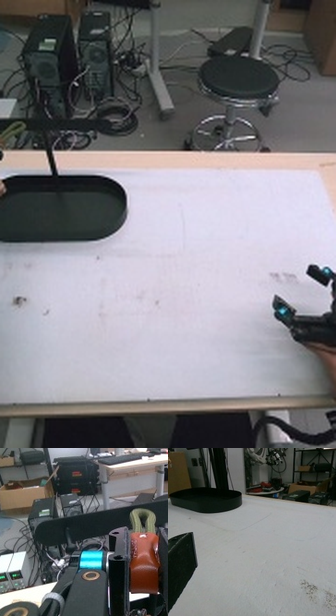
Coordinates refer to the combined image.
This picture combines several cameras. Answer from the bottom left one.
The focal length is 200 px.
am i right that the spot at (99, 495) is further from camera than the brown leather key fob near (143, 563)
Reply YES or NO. YES
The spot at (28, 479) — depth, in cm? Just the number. 286.4
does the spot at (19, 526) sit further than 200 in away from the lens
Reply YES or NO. NO
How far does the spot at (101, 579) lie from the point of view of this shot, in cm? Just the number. 6.7
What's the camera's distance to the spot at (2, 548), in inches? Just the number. 74.0
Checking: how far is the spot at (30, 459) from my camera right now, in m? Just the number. 2.661
